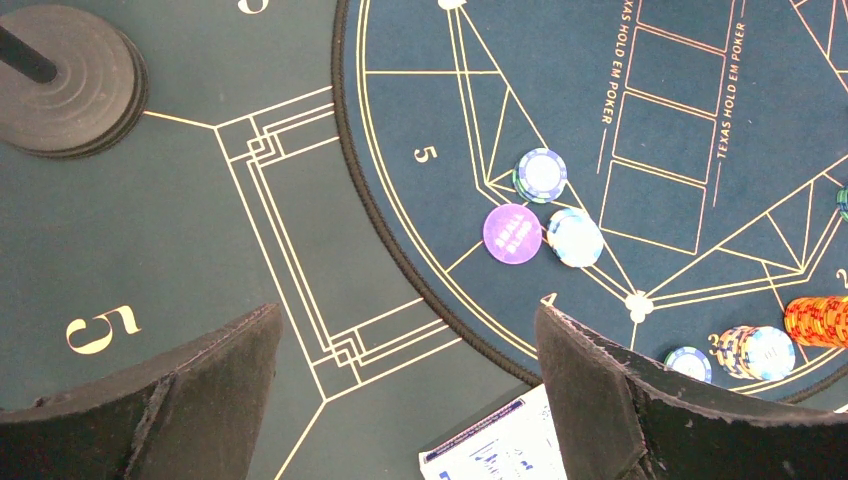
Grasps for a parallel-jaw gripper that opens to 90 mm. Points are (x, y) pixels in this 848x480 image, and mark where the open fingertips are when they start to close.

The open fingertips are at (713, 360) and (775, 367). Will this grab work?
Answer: Yes

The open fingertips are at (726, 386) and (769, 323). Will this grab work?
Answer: Yes

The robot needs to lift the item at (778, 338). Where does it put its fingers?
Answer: [[741, 388], [746, 311]]

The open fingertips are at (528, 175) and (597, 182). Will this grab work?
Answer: No

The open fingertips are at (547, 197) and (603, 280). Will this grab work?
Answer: No

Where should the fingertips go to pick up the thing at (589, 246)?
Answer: [[551, 267], [589, 212]]

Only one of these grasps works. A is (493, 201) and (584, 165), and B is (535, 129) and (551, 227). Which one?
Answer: A

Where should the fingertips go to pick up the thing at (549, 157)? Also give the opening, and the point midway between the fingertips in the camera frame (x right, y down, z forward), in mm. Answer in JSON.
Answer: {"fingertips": [[499, 215], [568, 137]], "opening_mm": 89, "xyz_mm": [83, -54, 343]}

